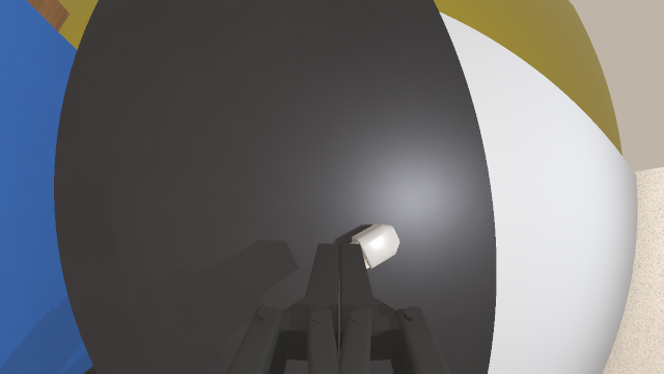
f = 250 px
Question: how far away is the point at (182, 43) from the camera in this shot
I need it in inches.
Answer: Estimated at 5.2 inches.

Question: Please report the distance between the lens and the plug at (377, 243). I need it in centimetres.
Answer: 12.8 centimetres, roughly.

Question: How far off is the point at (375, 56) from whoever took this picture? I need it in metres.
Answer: The camera is 0.158 metres from the point at (375, 56).

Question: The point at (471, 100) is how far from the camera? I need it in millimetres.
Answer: Maybe 173 millimetres.

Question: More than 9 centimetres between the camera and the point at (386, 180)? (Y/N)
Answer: Y

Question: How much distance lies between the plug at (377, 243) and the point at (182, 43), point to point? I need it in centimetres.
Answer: Around 18.8 centimetres.

